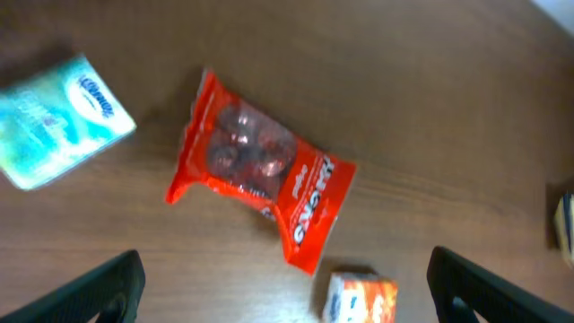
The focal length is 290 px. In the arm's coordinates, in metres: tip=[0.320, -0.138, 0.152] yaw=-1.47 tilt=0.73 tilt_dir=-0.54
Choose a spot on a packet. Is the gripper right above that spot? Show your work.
Packet: pixel (65, 117)
Where the gripper would land: (192, 221)
Error right in the picture ≈ -0.086 m
Error up in the picture ≈ 0.068 m
Picture right, in the arm's axes = (cos(yaw), sin(yaw)) = (cos(-1.47), sin(-1.47)) = (0.101, -0.995)
Picture up, in the arm's axes = (-sin(yaw), cos(yaw)) = (0.995, 0.101)
Move = error right × picture right + error up × picture up = -0.086 × (0.101, -0.995) + 0.068 × (0.995, 0.101) = (0.059, 0.092) m
Goal = tip + move = (0.320, -0.138) + (0.059, 0.092) = (0.379, -0.046) m
Distance to move = √(0.059² + 0.092²) = 0.109 m
Lined up (within 0.02 m)? 0.109 ≥ 0.02, so no
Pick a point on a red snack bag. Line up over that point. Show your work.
Red snack bag: pixel (244, 156)
Where the gripper would land: (192, 221)
Error right in the picture ≈ 0.031 m
Error up in the picture ≈ 0.051 m
Picture right, in the arm's axes = (cos(yaw), sin(yaw)) = (cos(-1.47), sin(-1.47)) = (0.101, -0.995)
Picture up, in the arm's axes = (-sin(yaw), cos(yaw)) = (0.995, 0.101)
Move = error right × picture right + error up × picture up = 0.031 × (0.101, -0.995) + 0.051 × (0.995, 0.101) = (0.054, -0.026) m
Goal = tip + move = (0.320, -0.138) + (0.054, -0.026) = (0.374, -0.164) m
Distance to move = √(0.054² + (-0.026)²) = 0.060 m
Lined up before moving (within 0.02 m)? 0.060 ≥ 0.02, so no
